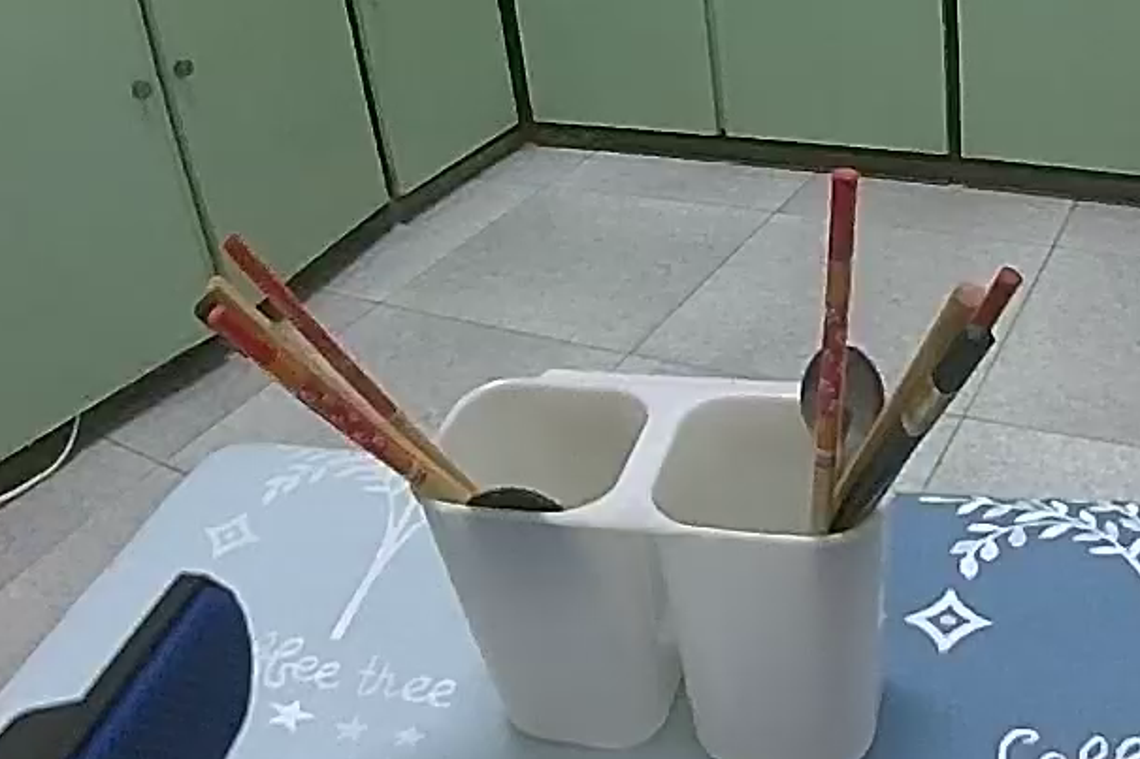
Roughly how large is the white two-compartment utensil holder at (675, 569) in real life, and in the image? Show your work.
True size ≈ 14.1 cm
Opposite edges: (444, 555), (882, 586)
Size in the image = √((882 − 444)² + (586 − 555)²) = 439 px
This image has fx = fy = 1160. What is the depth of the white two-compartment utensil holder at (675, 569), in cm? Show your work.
Depth = focal length × true size / size in the image = 1160 × 14.1 / 439 = 37.3 cm
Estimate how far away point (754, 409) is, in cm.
38.7
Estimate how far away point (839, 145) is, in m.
2.131
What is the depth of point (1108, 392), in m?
1.437
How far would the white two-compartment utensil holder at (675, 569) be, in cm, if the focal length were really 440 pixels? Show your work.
Depth = focal length × true size / size in the image = 440 × 14.1 / 439 = 14.1 cm
